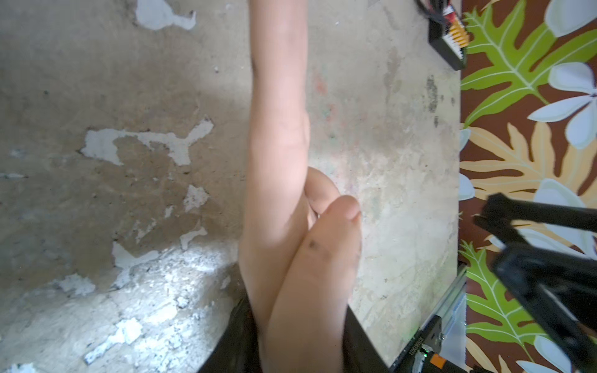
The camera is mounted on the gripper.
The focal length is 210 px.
Q: Compared to pixel (344, 70), how much farther from the lens is pixel (476, 137)?
A: The depth gap between pixel (344, 70) and the farther pixel (476, 137) is 28.2 cm.
Q: Roughly how far is pixel (226, 349) from pixel (375, 168) in the actual scene?
A: The segment joining pixel (226, 349) and pixel (375, 168) has a length of 23.3 cm.
Q: farther from camera: pixel (59, 356) than pixel (226, 349)?
A: yes
Q: So how far away from us is pixel (375, 168) in this picture?
A: Seen from the camera, pixel (375, 168) lies at a depth of 25.4 cm.
